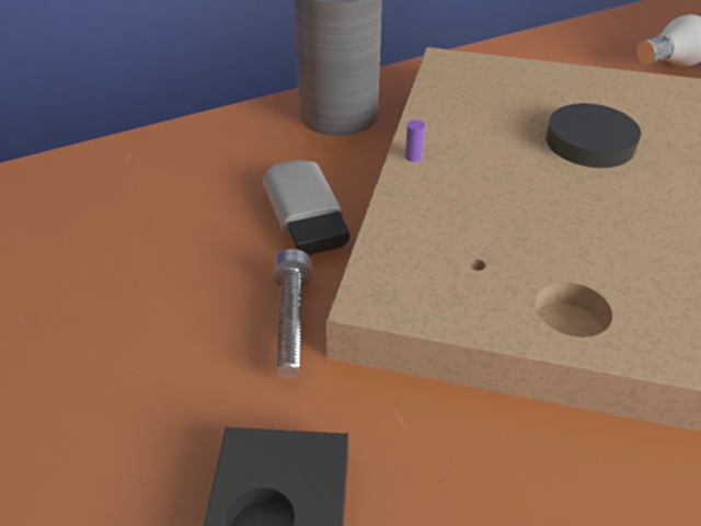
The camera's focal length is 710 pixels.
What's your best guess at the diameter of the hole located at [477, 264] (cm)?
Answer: 0.6 centimeters
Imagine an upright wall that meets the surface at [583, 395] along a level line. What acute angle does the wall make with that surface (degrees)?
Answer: 0 deg
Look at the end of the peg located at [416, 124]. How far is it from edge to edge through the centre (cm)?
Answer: 0.8 centimeters
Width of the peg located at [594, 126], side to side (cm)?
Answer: 3.9 centimeters
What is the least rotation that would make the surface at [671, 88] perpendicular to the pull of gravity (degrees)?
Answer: 0 deg
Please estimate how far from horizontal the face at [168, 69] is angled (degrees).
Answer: 90 deg
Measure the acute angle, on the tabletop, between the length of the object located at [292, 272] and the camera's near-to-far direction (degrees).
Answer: 2 deg
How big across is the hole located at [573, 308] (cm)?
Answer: 2.6 centimeters
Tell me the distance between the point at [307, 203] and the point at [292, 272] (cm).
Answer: 4.1 centimeters
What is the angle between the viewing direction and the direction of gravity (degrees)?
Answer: 47 deg
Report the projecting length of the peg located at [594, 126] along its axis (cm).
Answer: 0.8 centimeters
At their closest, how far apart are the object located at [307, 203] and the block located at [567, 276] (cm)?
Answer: 0.6 centimeters
